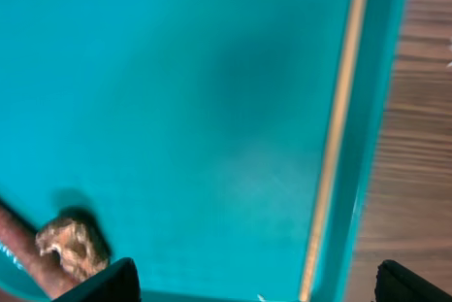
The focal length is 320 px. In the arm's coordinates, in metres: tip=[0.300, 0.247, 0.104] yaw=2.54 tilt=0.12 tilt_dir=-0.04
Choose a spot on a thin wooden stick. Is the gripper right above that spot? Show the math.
Thin wooden stick: pixel (346, 83)
Going straight down, the gripper lands at: (275, 134)
Offset right in the picture ~ 0.038 m
Offset up in the picture ~ 0.032 m
Picture right, in the arm's axes = (cos(yaw), sin(yaw)) = (cos(2.54), sin(2.54)) = (-0.824, 0.566)
Picture up, in the arm's axes = (-sin(yaw), cos(yaw)) = (-0.566, -0.824)
Move = offset right * picture right + offset up * picture up = 0.038 * (-0.824, 0.566) + 0.032 * (-0.566, -0.824) = (-0.049, -0.005) m
Goal = tip + move = (0.300, 0.247) + (-0.049, -0.005) = (0.251, 0.242) m
Distance to move = sqrt((-0.049)**2 + (-0.005)**2) = 0.049 m
Lined up (within 0.02 m)? 0.049 >= 0.02, so no
